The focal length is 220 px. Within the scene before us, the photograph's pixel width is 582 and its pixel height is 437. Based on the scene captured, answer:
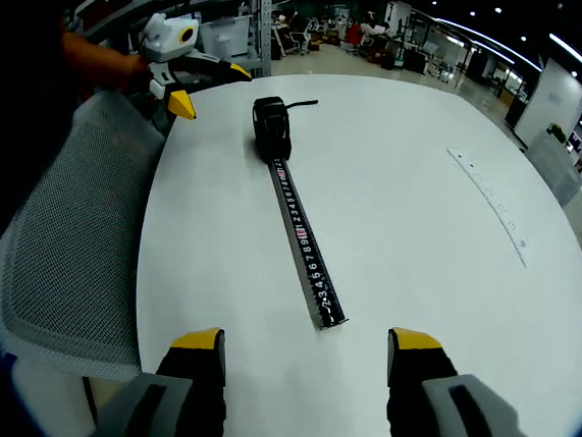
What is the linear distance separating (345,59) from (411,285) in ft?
14.588

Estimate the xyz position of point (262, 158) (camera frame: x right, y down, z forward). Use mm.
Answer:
(-44, -92, 318)

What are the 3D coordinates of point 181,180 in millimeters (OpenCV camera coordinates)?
(-169, -60, 299)

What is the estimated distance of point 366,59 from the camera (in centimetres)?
334.0

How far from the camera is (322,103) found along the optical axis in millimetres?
440

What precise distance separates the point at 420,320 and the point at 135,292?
349 mm

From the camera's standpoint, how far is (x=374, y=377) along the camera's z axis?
0.489 feet

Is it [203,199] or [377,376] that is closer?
[377,376]

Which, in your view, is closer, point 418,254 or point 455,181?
point 418,254

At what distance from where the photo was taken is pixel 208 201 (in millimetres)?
274

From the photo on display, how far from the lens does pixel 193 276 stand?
0.697 ft

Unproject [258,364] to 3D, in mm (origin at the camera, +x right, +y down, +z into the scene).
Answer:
(-32, 132, 162)

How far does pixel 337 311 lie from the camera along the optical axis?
178 mm

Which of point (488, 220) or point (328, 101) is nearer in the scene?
point (488, 220)

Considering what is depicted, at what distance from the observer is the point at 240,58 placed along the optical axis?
91.1 centimetres

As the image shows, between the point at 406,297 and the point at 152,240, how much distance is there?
31.2cm

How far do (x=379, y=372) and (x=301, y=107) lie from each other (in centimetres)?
47.8

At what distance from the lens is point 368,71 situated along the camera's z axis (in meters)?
2.755

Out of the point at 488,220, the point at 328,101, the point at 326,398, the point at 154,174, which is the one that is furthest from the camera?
the point at 328,101

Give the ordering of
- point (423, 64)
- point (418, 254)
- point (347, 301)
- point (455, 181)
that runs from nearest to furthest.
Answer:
1. point (347, 301)
2. point (418, 254)
3. point (455, 181)
4. point (423, 64)

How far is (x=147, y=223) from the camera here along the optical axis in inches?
10.05

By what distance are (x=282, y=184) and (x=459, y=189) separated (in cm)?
30.1

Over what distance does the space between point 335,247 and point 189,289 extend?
6.61 inches
